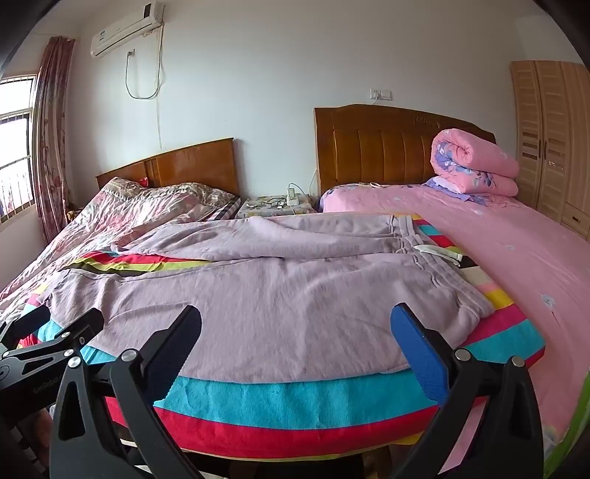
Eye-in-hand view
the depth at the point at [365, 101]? about 1.46 meters
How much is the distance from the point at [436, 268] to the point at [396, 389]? about 0.23 meters
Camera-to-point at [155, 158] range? about 1.54 meters
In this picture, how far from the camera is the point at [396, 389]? about 0.18 meters
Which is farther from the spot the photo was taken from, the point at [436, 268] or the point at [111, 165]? the point at [111, 165]
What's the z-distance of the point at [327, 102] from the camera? about 1.47 meters
